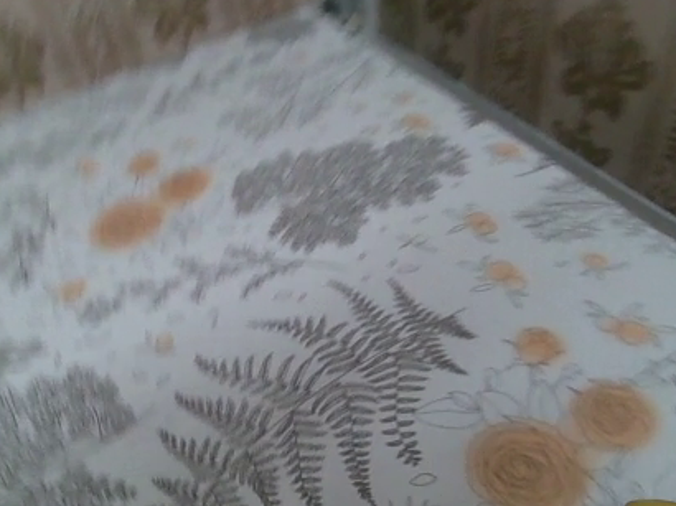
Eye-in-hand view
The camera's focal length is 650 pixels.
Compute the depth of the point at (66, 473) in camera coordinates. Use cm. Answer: 24.0cm.
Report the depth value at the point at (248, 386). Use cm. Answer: 26.5cm.
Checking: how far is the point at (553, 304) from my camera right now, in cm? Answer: 28.5cm.
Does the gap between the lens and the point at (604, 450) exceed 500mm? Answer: No.
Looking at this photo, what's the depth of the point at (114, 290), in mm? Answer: 312mm.
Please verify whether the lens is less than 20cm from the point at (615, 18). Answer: No.
